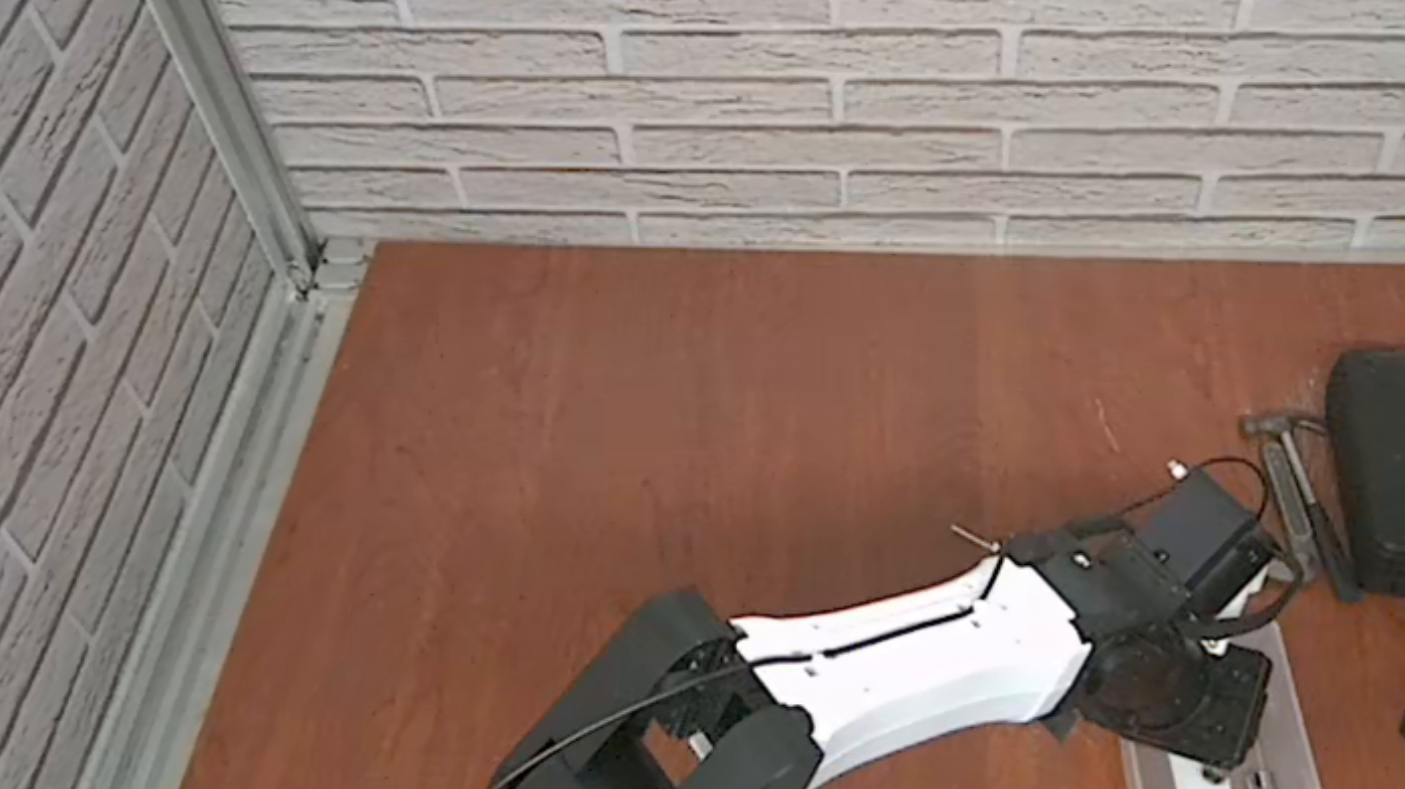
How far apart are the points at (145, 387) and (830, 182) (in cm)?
53.9
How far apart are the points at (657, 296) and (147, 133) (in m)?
0.387
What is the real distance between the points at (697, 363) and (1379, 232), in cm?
59.3
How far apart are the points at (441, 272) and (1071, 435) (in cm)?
54.8
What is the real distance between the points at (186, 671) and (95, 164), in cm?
35.0
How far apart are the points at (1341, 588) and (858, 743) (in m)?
0.553
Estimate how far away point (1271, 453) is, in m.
1.095
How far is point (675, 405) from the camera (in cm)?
113.1
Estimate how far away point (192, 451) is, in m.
1.116
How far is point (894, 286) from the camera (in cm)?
121.4
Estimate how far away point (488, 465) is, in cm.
109.3
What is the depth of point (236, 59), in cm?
111.0
